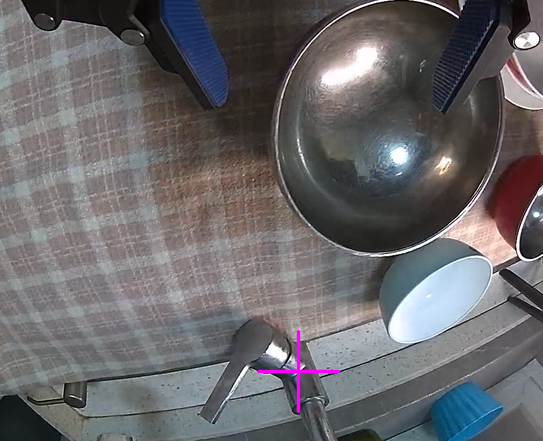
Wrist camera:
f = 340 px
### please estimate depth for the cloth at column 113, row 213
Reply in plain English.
Relative to the camera, the cloth at column 113, row 213 sits at a depth of 225 millimeters.

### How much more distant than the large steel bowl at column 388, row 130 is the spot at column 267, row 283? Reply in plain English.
The additional distance from the camera to the spot at column 267, row 283, beyond the large steel bowl at column 388, row 130, is 93 millimeters.

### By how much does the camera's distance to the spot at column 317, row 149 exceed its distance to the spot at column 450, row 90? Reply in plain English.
Along the optical axis, the spot at column 317, row 149 is offset behind the spot at column 450, row 90 by 93 millimeters.

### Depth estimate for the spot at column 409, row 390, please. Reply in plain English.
The camera sees the spot at column 409, row 390 at a depth of 399 millimeters.

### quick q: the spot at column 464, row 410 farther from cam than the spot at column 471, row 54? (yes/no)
yes

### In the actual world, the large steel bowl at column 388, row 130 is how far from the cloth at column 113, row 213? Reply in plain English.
The actual distance between the large steel bowl at column 388, row 130 and the cloth at column 113, row 213 is close to 193 millimeters.

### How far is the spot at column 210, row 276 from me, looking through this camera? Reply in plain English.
From the viewpoint of this photo, the spot at column 210, row 276 is 267 millimeters away.

